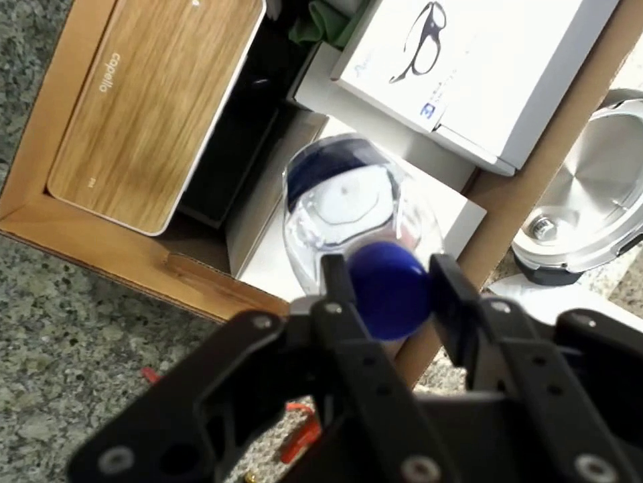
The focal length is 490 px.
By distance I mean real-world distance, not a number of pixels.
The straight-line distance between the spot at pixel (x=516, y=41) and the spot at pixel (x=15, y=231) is 0.343 meters.
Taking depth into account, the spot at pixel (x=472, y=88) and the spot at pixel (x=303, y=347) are 0.281 meters apart.
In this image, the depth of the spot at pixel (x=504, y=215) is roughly 0.366 meters.
